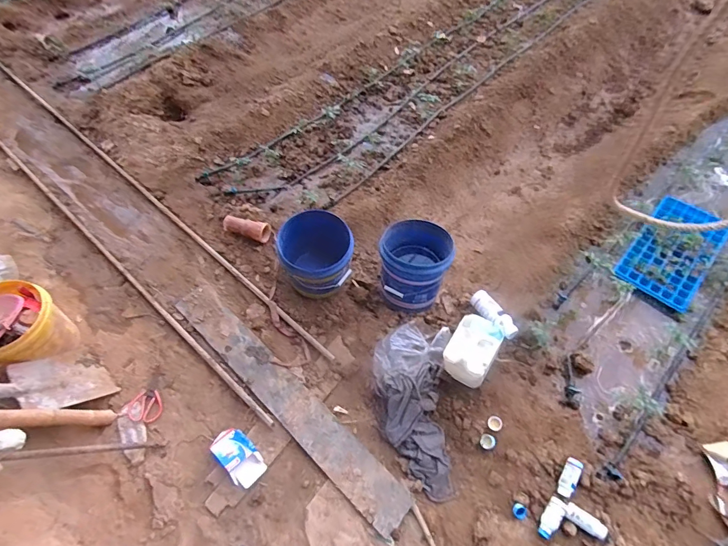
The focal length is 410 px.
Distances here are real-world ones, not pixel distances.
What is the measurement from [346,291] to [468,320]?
21.53 inches

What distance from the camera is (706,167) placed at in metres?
2.008

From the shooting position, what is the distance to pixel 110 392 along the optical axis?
56.43 inches

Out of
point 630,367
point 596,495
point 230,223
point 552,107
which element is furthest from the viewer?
point 552,107

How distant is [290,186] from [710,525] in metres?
1.946

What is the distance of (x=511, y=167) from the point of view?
2148 mm

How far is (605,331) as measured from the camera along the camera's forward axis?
5.153 feet

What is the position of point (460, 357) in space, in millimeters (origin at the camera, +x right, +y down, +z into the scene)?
(275, 242, 1184)

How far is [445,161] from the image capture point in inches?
79.80

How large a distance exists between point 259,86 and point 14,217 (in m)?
1.394

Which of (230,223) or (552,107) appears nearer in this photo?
(230,223)

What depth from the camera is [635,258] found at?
1.707 metres

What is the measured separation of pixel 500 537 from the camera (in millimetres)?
1223

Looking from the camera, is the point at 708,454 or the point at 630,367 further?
the point at 630,367

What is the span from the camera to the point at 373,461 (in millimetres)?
1344

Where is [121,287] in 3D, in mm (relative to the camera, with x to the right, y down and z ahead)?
(-949, 57, 1624)

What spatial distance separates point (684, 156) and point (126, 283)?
2.613 m

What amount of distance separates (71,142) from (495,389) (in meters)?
2.380

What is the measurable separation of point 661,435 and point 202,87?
8.670ft

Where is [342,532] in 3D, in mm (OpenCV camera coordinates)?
(-66, 779, 1246)

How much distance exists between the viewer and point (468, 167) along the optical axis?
207.1 centimetres

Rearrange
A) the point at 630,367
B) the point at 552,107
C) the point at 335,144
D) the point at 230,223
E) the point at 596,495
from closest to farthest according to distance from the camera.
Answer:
the point at 596,495, the point at 630,367, the point at 230,223, the point at 335,144, the point at 552,107

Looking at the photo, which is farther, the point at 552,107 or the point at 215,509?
the point at 552,107
